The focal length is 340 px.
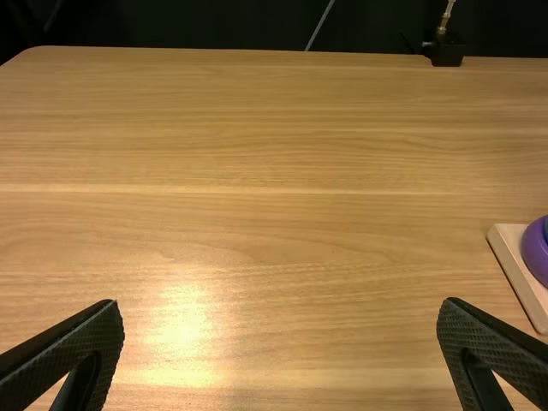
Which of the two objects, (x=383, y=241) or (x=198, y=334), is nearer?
(x=198, y=334)

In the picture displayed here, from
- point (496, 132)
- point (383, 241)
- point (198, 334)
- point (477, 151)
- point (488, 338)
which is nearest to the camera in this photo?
point (488, 338)

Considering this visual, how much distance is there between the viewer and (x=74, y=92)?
0.440 meters

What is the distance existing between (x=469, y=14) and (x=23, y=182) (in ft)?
2.339

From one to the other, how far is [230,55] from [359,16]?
0.248 meters

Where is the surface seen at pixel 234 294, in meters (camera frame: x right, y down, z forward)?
(-0.030, 0.063, 0.232)

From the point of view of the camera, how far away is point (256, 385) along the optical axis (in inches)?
7.51

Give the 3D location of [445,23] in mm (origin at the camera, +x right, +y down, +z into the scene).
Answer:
(275, -293, 539)

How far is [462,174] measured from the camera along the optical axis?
1.103ft

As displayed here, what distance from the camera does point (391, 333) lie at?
0.215 meters

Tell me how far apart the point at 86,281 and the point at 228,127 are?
223 millimetres

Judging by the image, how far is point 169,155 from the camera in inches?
13.62

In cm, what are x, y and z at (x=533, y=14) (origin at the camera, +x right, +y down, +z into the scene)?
(46.0, -34.1, 59.7)

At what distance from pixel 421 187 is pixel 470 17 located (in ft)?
1.518

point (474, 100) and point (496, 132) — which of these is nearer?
point (496, 132)

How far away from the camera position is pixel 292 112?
1.365 ft

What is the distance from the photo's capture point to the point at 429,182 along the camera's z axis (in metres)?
0.326

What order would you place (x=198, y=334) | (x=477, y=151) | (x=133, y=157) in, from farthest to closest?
(x=477, y=151)
(x=133, y=157)
(x=198, y=334)

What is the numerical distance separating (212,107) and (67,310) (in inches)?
11.12

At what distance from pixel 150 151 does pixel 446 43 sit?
1.563ft

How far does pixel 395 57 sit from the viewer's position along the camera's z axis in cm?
55.8

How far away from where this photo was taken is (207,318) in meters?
0.219

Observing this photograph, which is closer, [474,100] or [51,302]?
[51,302]
